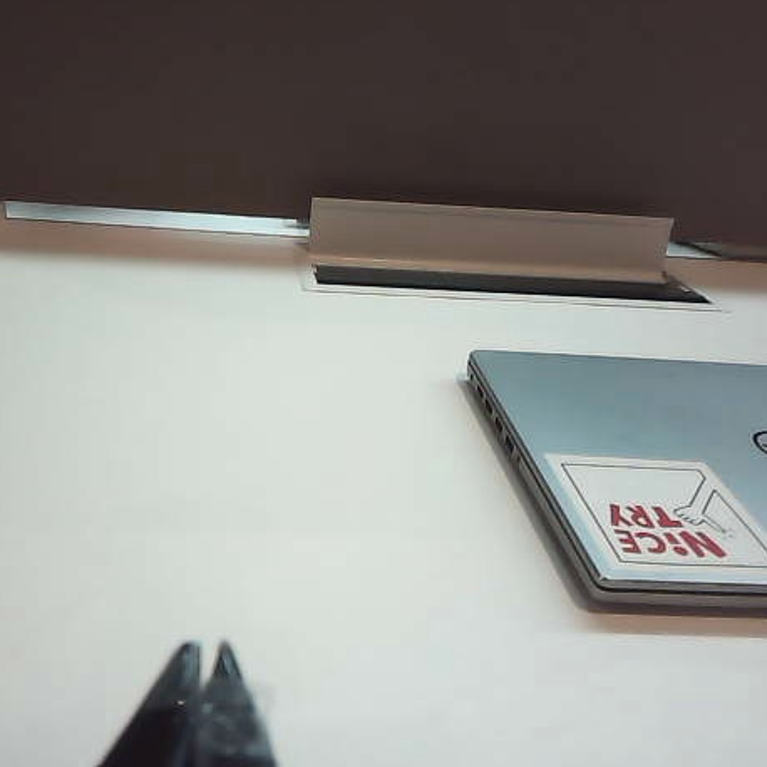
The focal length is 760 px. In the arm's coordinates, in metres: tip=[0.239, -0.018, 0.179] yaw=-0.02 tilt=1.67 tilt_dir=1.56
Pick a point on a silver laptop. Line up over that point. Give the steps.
Silver laptop: pixel (658, 466)
Spot straight below the gripper: below the picture
Gap right in the picture ≈ 0.218 m
Gap up in the picture ≈ 0.287 m
Picture right, in the arm's axes = (cos(yaw), sin(yaw)) = (cos(-0.02), sin(-0.02)) = (1.000, -0.020)
Picture up, in the arm's axes = (-sin(yaw), cos(yaw)) = (0.020, 1.000)
Move = gap right · picture right + gap up · picture up = 0.218 · (1.000, -0.020) + 0.287 · (0.020, 1.000) = (0.224, 0.283) m
Target = tip + move = (0.239, -0.018) + (0.224, 0.283) = (0.463, 0.265) m
Distance to move = √(0.224² + 0.283²) = 0.361 m
Already lined up (within 0.02 m)? 0.361 ≥ 0.02, so no
